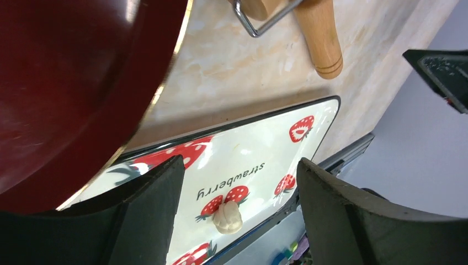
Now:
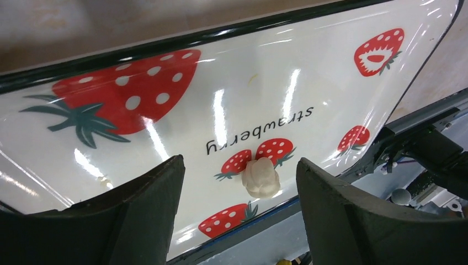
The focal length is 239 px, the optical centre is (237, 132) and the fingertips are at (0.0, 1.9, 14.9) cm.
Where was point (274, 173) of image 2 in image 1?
[238, 212]
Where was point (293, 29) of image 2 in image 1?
[262, 119]
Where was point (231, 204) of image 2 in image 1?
[197, 244]
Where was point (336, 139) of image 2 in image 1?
[274, 185]
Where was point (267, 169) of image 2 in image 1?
[235, 209]
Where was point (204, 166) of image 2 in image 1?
[192, 209]
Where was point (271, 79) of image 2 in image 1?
[245, 147]
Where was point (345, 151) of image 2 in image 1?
[279, 194]
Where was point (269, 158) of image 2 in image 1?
[233, 201]
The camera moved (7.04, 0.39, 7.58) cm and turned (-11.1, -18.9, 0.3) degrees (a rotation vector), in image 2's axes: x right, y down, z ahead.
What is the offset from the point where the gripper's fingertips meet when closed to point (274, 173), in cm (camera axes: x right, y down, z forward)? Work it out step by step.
Match in image 1: (238, 212)
Lens distortion: small
Without the rotation = (238, 212) rotated by (11.1, 18.9, -0.3) degrees = (319, 166)
Disparity in x = 319 - 274 = 45 px
Pixels from centre = 319 - 237 = 82 px
Depth = (focal length * move right - pixels from centre * move ahead) / disparity = (239 * 7.04 - 82 * 7.58) / 45 = (1682.56 - 621.56) / 45 = 1061 / 45 = 23.6 cm
Right of the camera = (x - centre x) * depth / focal length = (274 - 237) * 23.6 / 239 = 3.7 cm
Down from the camera = (y - centre y) * depth / focal length = (173 - 132) * 23.6 / 239 = 4.0 cm
Offset = (right, down, depth) - fingertips = (3.7, 4.0, 23.6) - (0.0, 1.9, 14.9) = (3.7, 2.1, 8.7) cm
Between the fingers? no
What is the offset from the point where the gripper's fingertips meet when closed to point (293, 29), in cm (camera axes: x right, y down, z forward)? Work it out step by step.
Match in image 1: (262, 119)
Lens distortion: small
Without the rotation = (262, 119) rotated by (11.1, 18.9, -0.3) degrees = (350, 67)
Disparity in x = 350 - 293 = 57 px
Pixels from centre = 350 - 237 = 113 px
Depth = (focal length * move right - pixels from centre * move ahead) / disparity = (239 * 7.04 - 113 * 7.58) / 57 = (1682.56 - 856.54) / 57 = 826.02 / 57 = 14.5 cm
Right of the camera = (x - centre x) * depth / focal length = (293 - 237) * 14.5 / 239 = 3.4 cm
Down from the camera = (y - centre y) * depth / focal length = (29 - 132) * 14.5 / 239 = -6.2 cm
Offset = (right, down, depth) - fingertips = (3.4, -6.2, 14.5) - (0.0, 1.9, 14.9) = (3.4, -8.1, -0.4) cm
Between the fingers? no
